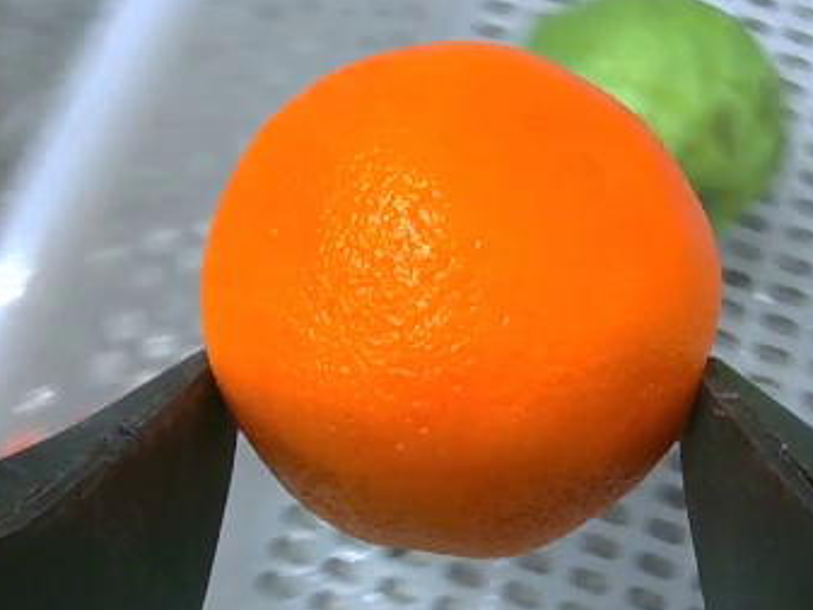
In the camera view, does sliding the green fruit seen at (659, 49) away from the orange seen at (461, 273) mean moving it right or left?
right

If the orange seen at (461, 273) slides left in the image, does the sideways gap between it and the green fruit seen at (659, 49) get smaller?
no

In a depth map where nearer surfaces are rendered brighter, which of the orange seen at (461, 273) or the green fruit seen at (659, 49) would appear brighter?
the orange

